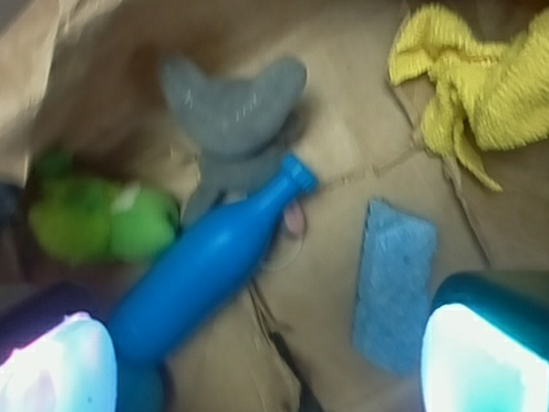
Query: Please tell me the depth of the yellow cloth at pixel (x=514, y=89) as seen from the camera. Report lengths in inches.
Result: The camera is 5.4 inches from the yellow cloth at pixel (x=514, y=89).
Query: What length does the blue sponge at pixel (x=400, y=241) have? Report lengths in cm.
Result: It comes to about 6.6 centimeters.
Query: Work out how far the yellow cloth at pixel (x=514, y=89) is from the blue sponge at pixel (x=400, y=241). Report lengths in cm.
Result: The distance is about 7.6 centimeters.
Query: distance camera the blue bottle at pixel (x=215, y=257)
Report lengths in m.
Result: Estimated at 0.174 meters.
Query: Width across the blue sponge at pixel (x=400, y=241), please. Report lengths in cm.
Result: Looks like 2.8 centimeters.
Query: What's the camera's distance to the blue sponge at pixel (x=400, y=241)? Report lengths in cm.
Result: 18.0 centimeters.
